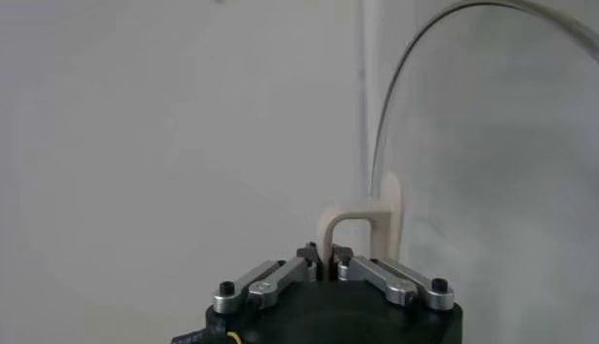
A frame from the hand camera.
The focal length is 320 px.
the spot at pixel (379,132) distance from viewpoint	0.42 m
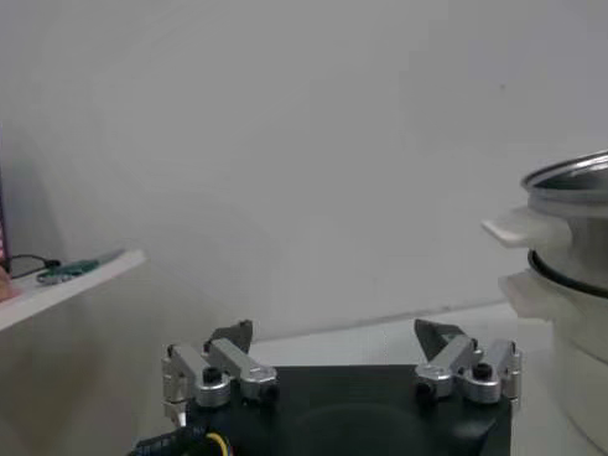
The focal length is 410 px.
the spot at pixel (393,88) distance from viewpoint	0.61 m
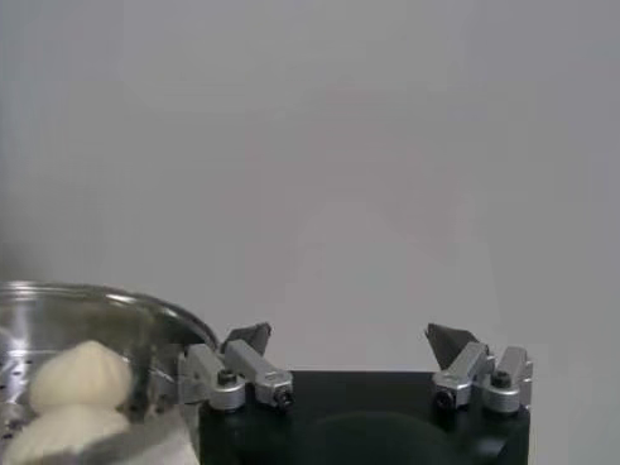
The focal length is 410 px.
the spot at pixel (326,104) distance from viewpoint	0.53 m
